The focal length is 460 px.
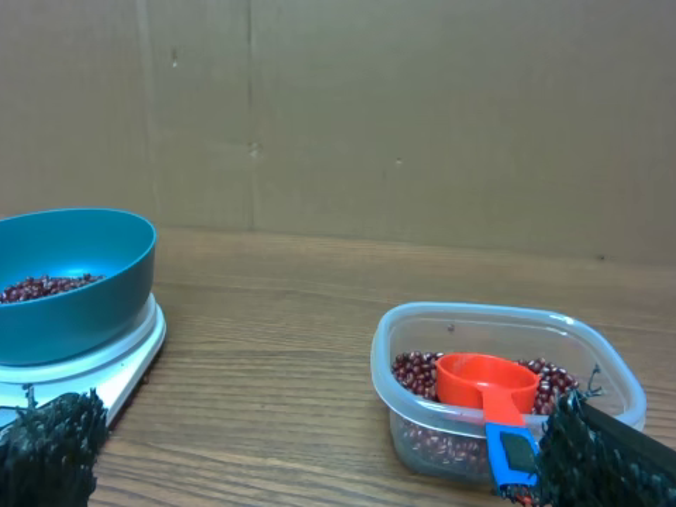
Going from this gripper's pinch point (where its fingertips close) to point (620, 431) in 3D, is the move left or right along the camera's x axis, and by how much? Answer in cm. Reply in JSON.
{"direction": "right", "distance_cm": 4.9}

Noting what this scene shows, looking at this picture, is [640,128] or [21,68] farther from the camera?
[21,68]

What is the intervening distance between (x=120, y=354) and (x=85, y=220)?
145mm

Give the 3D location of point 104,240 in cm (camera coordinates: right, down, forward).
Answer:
(-21.8, -1.3, 42.1)

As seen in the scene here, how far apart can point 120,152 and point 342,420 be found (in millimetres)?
493

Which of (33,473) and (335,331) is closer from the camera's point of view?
(33,473)

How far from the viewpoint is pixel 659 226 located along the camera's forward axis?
59.4 centimetres

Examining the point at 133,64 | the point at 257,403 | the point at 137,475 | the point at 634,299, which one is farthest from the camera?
the point at 133,64

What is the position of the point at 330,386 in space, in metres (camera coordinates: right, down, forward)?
(-0.006, 0.108, 0.371)

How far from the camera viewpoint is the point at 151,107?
59.4cm

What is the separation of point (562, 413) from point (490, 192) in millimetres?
541

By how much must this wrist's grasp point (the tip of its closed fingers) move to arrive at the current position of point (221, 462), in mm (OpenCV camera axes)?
(-75, 104, 206)

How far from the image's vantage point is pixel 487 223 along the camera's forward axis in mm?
615

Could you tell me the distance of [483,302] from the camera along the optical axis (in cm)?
50.3

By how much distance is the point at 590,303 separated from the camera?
510 mm

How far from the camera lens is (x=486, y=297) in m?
0.51

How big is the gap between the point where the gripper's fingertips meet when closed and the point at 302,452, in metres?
0.24

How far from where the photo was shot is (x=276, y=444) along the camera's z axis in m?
0.32

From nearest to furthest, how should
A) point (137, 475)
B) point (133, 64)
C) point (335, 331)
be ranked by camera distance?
point (137, 475) → point (335, 331) → point (133, 64)

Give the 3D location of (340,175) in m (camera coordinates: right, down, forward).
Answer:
(0.002, -0.104, 0.608)

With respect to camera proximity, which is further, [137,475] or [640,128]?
[640,128]

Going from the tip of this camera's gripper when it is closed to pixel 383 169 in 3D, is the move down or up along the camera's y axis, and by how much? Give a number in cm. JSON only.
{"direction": "up", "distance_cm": 14.4}

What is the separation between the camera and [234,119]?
590mm

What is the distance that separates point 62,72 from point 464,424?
25.11 inches

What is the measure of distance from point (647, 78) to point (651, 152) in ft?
0.29

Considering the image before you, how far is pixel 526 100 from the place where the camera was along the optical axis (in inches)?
21.62

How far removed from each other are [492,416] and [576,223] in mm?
446
